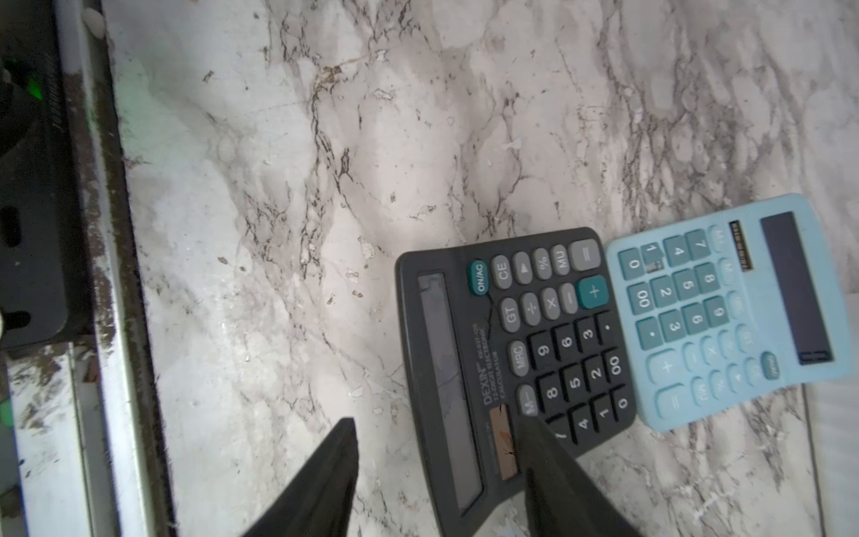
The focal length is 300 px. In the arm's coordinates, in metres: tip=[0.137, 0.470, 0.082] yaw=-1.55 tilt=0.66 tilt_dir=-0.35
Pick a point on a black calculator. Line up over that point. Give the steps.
Black calculator: at (514, 349)
Spot straight below the gripper: (416, 413)
Offset right in the image ~ 0.056 m
Offset up in the image ~ 0.020 m
Image right, in the arm's axes = (cos(yaw), sin(yaw)) = (cos(-1.55), sin(-1.55)) = (0.021, -1.000)
Image up, in the arm's axes = (-sin(yaw), cos(yaw)) = (1.000, 0.021)
Move = offset right * image right + offset up * image up = 0.056 * (0.021, -1.000) + 0.020 * (1.000, 0.021) = (0.021, -0.056) m
New position = tip + move = (0.137, 0.470) + (0.021, -0.056) = (0.158, 0.414) m
Length of the move = sqrt(0.021**2 + (-0.056)**2) = 0.060 m
Lined up before the move (within 0.02 m)? 0.060 >= 0.02, so no
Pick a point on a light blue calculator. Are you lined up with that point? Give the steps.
Light blue calculator: at (732, 310)
Spot straight below the gripper: (416, 413)
Offset right in the image ~ 0.217 m
Offset up in the image ~ 0.040 m
Image right, in the arm's axes = (cos(yaw), sin(yaw)) = (cos(-1.55), sin(-1.55)) = (0.021, -1.000)
Image up, in the arm's axes = (-sin(yaw), cos(yaw)) = (1.000, 0.021)
Move = offset right * image right + offset up * image up = 0.217 * (0.021, -1.000) + 0.040 * (1.000, 0.021) = (0.045, -0.216) m
New position = tip + move = (0.137, 0.470) + (0.045, -0.216) = (0.182, 0.254) m
Length of the move = sqrt(0.045**2 + (-0.216)**2) = 0.221 m
Lined up (within 0.02 m)? 0.221 >= 0.02, so no
